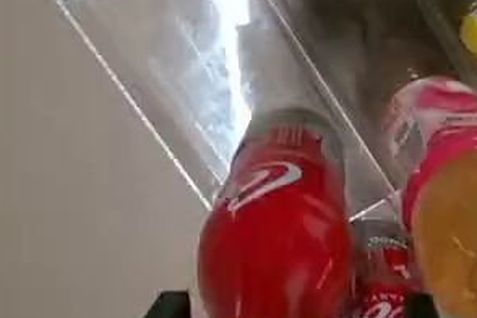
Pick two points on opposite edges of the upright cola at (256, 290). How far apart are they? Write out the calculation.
True span ≈ 4.4 cm
Endpoints: (201, 288), (348, 296)
Apparent span = √((348 − 201)² + (296 − 288)²) = 147 px
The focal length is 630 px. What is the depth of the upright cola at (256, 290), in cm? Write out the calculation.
Distance = focal length × true span / apparent span = 630 × 4.4 / 147 = 18.9 cm
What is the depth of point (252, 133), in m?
0.288
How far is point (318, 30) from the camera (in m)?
0.440
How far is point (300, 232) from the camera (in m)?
0.190
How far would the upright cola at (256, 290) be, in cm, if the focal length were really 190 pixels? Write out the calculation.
Distance = focal length × true span / apparent span = 190 × 4.4 / 147 = 5.7 cm
